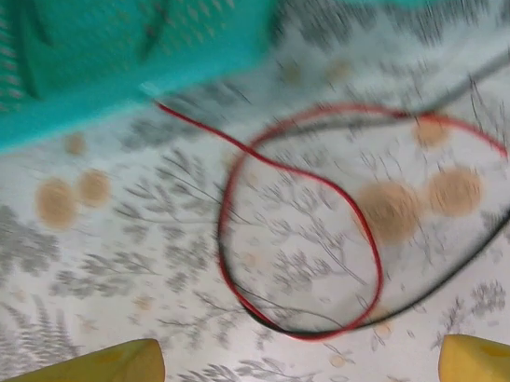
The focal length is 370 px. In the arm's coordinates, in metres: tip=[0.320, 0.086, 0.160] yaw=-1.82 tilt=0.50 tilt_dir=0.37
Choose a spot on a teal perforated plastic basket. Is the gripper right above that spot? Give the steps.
Teal perforated plastic basket: pixel (82, 58)
Where the gripper would land: (366, 264)
Gap right in the image: about -0.207 m
Gap up in the image: about 0.149 m
Image right, in the arm's axes = (cos(yaw), sin(yaw)) = (cos(-1.82), sin(-1.82)) = (-0.247, -0.969)
Image up, in the arm's axes = (-sin(yaw), cos(yaw)) = (0.969, -0.247)
Move = gap right * image right + gap up * image up = -0.207 * (-0.247, -0.969) + 0.149 * (0.969, -0.247) = (0.196, 0.164) m
Target = tip + move = (0.320, 0.086) + (0.196, 0.164) = (0.516, 0.250) m
Distance to move = sqrt(0.196^2 + 0.164^2) = 0.256 m
Lined up (within 0.02 m)? 0.256 >= 0.02, so no
